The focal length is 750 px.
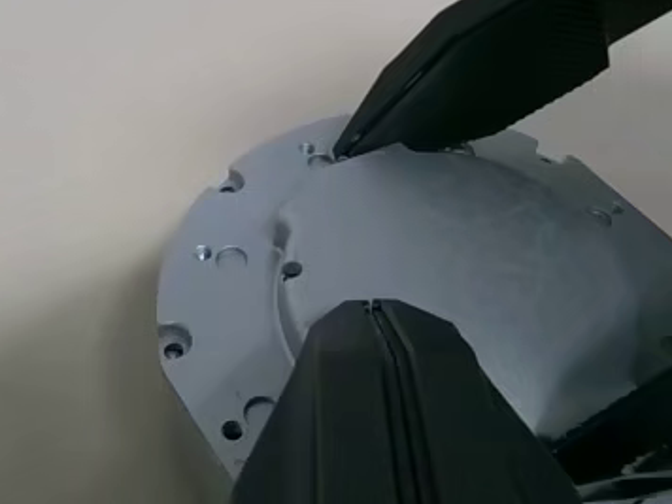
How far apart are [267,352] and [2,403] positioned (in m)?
0.06

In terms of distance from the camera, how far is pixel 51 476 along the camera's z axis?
0.12 meters

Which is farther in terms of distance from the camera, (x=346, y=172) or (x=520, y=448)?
(x=346, y=172)

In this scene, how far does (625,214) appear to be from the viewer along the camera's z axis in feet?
0.45

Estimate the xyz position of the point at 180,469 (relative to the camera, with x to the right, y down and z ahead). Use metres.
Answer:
(-0.028, 0.039, 0.132)

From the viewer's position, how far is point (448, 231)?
4.95 inches

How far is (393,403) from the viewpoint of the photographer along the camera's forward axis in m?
0.07

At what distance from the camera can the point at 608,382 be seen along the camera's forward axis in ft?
0.37

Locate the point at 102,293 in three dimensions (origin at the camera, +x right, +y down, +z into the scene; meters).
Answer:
(-0.047, 0.008, 0.149)

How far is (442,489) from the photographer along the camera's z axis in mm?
61

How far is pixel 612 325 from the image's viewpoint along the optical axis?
0.12 metres

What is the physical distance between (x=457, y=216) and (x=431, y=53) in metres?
0.03

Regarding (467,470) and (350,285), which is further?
(350,285)

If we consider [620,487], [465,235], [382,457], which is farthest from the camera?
[465,235]

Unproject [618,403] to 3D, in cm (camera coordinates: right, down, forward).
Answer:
(3.5, 1.9, 9.3)

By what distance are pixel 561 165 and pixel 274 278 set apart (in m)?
0.06

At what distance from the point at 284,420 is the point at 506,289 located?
59mm

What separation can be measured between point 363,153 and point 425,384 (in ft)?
0.23

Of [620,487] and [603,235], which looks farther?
[603,235]

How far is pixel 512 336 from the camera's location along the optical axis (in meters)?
0.11

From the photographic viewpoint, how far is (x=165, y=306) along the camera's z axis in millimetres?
115

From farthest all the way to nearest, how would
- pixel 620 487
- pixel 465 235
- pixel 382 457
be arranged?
pixel 465 235 > pixel 620 487 > pixel 382 457

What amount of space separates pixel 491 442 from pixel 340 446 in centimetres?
1.4
